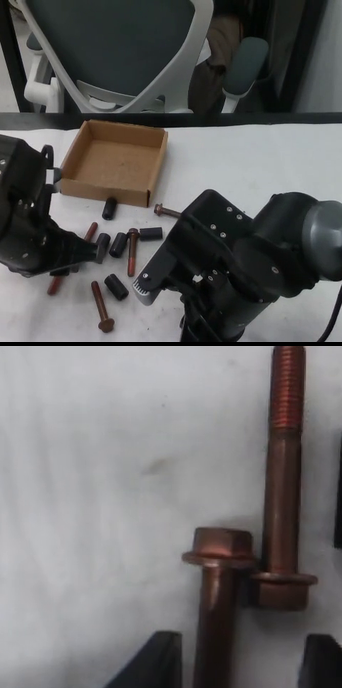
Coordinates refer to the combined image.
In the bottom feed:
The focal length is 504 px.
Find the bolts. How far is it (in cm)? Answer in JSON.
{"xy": [283, 473], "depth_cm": 13.7}
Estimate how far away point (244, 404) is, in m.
0.15
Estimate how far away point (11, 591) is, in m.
0.13
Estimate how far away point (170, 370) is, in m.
0.14
